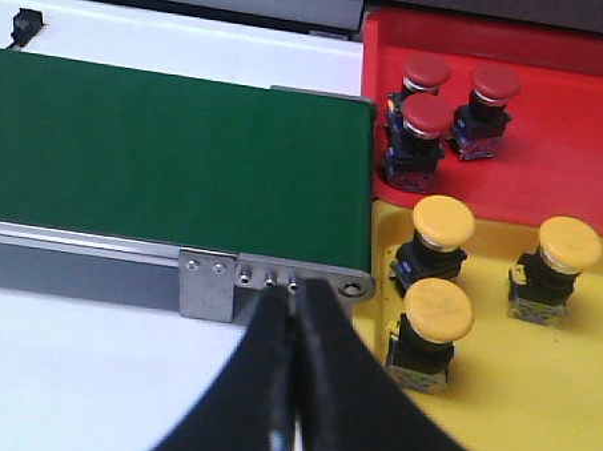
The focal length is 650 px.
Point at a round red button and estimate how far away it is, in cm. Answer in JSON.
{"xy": [426, 113], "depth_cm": 46.0}
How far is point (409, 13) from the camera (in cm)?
62.1
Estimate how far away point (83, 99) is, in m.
0.447
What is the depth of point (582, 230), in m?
0.399
